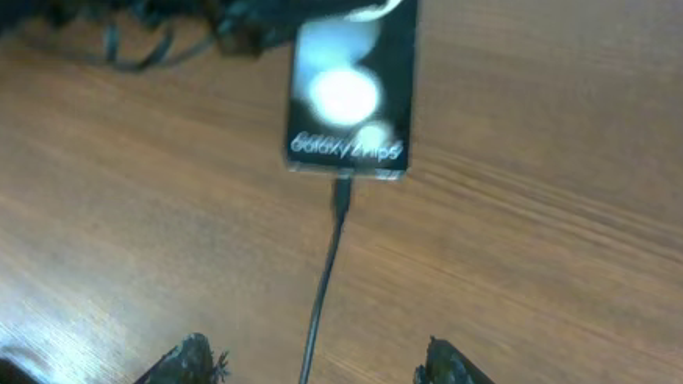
I'm trying to figure out how much farther back pixel (46, 150) is than pixel (86, 288). Any idea? No need to be exact.
Answer: 11 cm.
What's the camera's distance to pixel (208, 244)? No need to be exact.
Answer: 49 cm.
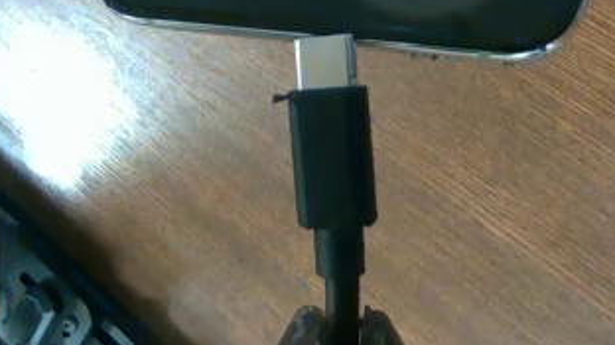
I'm trying to figure out how much farther back pixel (543, 255) is than pixel (320, 73). Any idea? No need to be exact.
Answer: 20 cm.
What's the camera's distance to pixel (10, 257)? No need to be exact.
Answer: 37 cm.
